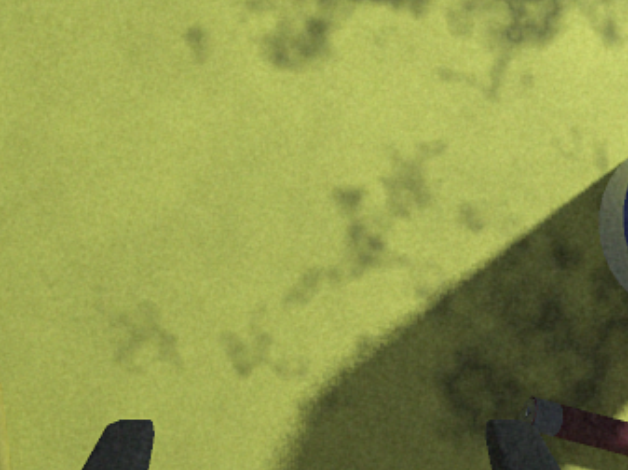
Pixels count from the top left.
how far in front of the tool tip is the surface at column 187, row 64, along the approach 6.0 inches ahead.
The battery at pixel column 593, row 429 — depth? 9.7 inches.
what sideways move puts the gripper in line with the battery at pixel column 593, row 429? 3.5 inches to the right, more or less.
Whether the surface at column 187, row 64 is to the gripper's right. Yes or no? no
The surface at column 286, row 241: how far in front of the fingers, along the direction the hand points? Approx. 4.7 inches.
